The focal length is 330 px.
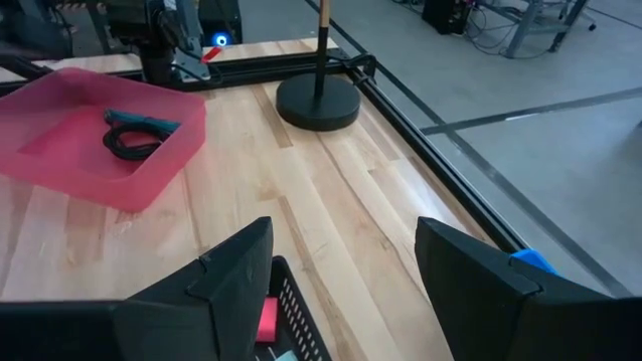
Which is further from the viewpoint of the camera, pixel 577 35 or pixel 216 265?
pixel 577 35

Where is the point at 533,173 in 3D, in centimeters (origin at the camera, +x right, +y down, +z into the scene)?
(124.6, -4.1, 190.7)

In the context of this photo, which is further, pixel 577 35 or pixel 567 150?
pixel 577 35

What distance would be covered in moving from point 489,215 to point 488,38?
3.625m

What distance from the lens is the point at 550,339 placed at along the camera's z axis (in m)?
0.054

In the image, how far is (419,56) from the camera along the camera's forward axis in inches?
117.60

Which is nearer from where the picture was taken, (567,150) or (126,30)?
(126,30)

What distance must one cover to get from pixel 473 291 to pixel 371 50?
319.4 cm

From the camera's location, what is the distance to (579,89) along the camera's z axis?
106.28 inches

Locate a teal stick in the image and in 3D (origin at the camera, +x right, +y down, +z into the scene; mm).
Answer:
[140, 121], at (-282, -93, 505)

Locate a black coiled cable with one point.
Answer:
[134,145]

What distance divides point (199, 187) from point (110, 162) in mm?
143

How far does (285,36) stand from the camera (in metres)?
3.027

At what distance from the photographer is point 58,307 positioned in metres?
0.035

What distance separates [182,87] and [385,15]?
3703 mm

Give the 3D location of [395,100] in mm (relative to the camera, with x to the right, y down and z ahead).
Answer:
(547, -589, 2394)

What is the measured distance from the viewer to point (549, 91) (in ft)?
8.716

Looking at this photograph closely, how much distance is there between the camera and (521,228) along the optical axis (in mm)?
1596

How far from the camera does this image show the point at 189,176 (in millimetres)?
461
